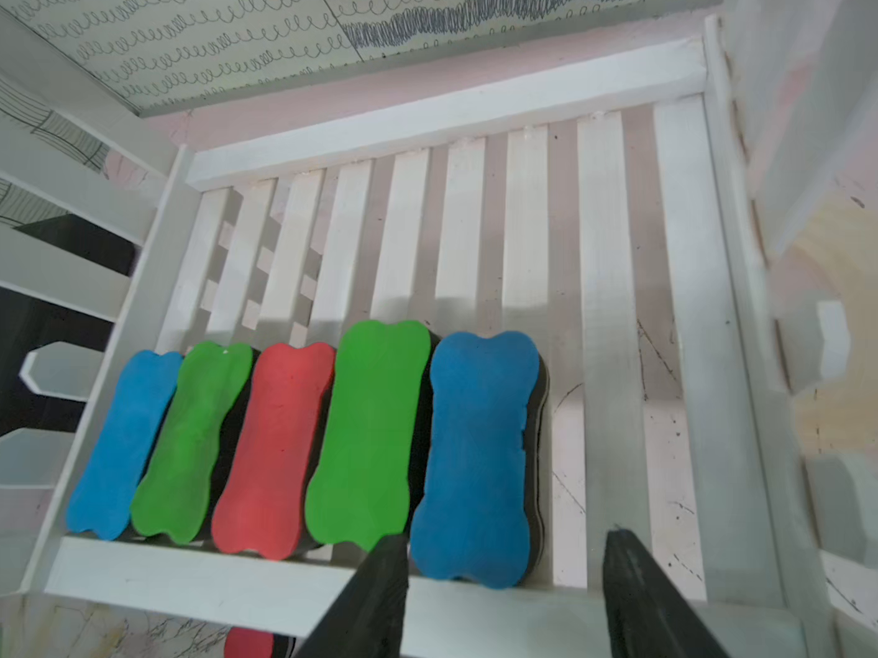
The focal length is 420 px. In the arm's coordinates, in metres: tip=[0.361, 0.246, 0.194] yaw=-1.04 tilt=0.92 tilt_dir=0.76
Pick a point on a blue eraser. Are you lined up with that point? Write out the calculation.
Blue eraser: pixel (99, 506)
Going straight down, the gripper lands at: (527, 547)
Error right in the picture ≈ -0.175 m
Error up in the picture ≈ 0.009 m
Picture right, in the arm's axes = (cos(yaw), sin(yaw)) = (cos(-1.04), sin(-1.04)) = (0.506, -0.862)
Picture up, in the arm's axes = (-sin(yaw), cos(yaw)) = (0.862, 0.506)
Move = error right × picture right + error up × picture up = -0.175 × (0.506, -0.862) + 0.009 × (0.862, 0.506) = (-0.081, 0.155) m
Target = tip + move = (0.361, 0.246) + (-0.081, 0.155) = (0.280, 0.401) m
Distance to move = √((-0.081)² + 0.155²) = 0.175 m
Lined up (within 0.02 m)? 0.175 ≥ 0.02, so no
